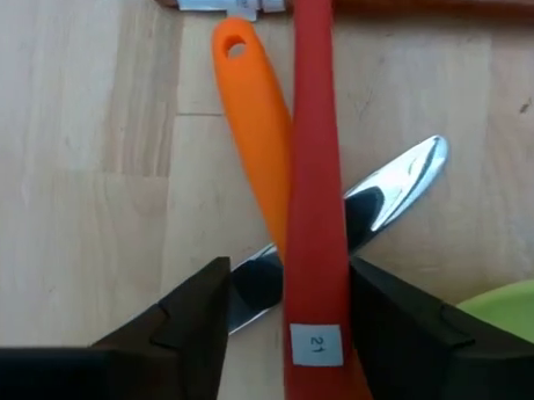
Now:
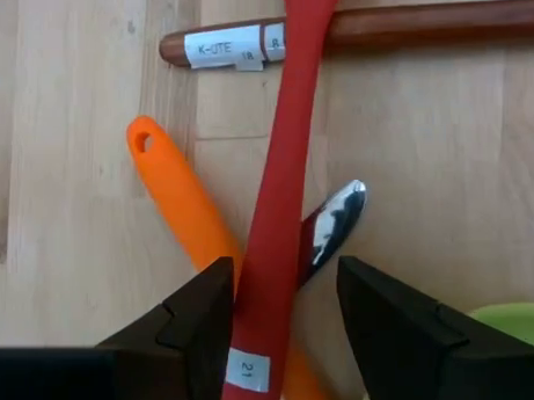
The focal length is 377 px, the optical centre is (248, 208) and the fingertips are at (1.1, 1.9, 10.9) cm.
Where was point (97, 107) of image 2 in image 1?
[67, 67]
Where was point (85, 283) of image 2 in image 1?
[41, 264]
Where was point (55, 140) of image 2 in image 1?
[14, 104]
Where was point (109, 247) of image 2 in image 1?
[72, 225]
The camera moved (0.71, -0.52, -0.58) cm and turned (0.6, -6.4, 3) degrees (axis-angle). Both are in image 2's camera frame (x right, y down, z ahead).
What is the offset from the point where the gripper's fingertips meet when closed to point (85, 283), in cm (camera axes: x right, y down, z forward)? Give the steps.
Same point in image 1: (41, 264)
Lens distortion: small
Without the rotation = (41, 264) rotated by (-0.6, 6.4, -3) degrees = (96, 274)
Parallax in x = 96 - 85 = 11 px
Pixels from centre = 96 - 248 = -152 px
Depth = (focal length · move right - pixels from centre · move ahead) / parallax = (377 · 0.71 - (-152) · (-0.58)) / 11 = (267.67 - 88.16) / 11 = 179.51 / 11 = 16.3 cm
Right of the camera = (x - centre x) · depth / focal length = (85 - 248) · 16.3 / 377 = -7.0 cm
Down from the camera = (y - centre y) · depth / focal length = (283 - 208) · 16.3 / 377 = 3.2 cm
From the fingertips = (right, down, depth) - fingertips = (-7.0, 3.2, 16.3) - (1.1, 1.9, 10.9) = (-8.1, 1.3, 5.4) cm
Between the fingers? no
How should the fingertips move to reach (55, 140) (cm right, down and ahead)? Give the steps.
Same point in image 1: (14, 104)
Lens distortion: small, but the shift is too small to rely on once the turn is undone
Estimated depth ≈ 17.1 cm
Right of the camera = (x - centre x) · depth / focal length = (55 - 248) · 17.1 / 377 = -8.8 cm
Down from the camera = (y - centre y) · depth / focal length = (140 - 208) · 17.1 / 377 = -3.1 cm
From the fingertips = (right, down, depth) - fingertips = (-8.8, -3.1, 17.1) - (1.1, 1.9, 10.9) = (-9.9, -5.0, 6.2) cm
Between the fingers? no
